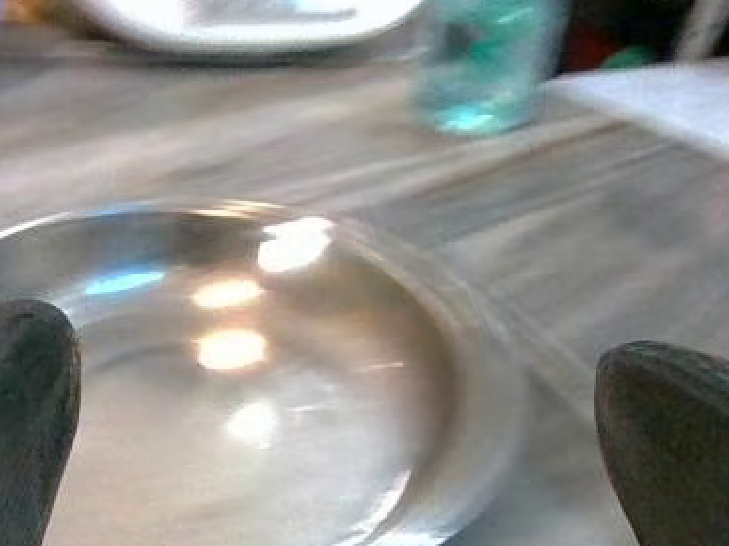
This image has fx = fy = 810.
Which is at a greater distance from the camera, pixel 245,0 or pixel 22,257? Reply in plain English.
Pixel 245,0 is more distant.

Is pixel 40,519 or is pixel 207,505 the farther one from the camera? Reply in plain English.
Pixel 207,505 is further away.

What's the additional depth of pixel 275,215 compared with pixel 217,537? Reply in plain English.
Pixel 275,215 is farther by 76 millimeters.

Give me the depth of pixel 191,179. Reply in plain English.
It's 368 millimeters away.

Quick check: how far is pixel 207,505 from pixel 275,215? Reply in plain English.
I'd say 103 millimeters.

